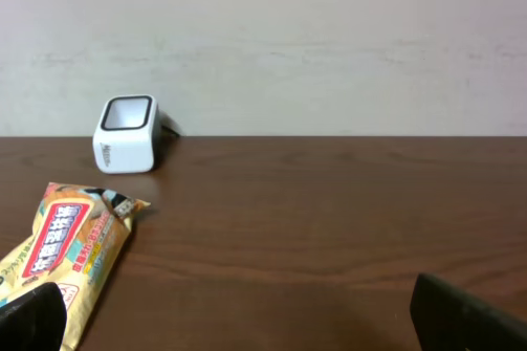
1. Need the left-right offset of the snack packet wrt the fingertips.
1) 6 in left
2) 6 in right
1
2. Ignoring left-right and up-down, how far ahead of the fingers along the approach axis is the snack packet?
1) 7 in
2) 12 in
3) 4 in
1
